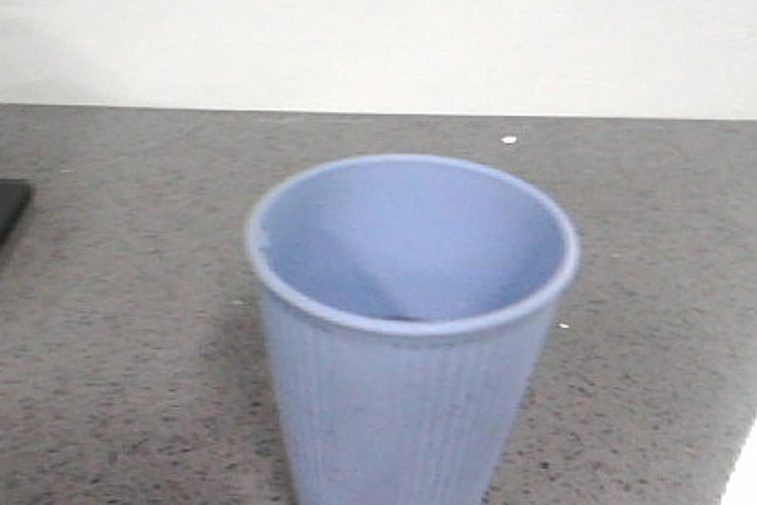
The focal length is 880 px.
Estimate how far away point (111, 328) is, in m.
0.360
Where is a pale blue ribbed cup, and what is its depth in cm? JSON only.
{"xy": [412, 272], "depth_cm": 26.7}
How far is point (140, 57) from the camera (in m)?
0.494
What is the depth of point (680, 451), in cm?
30.9
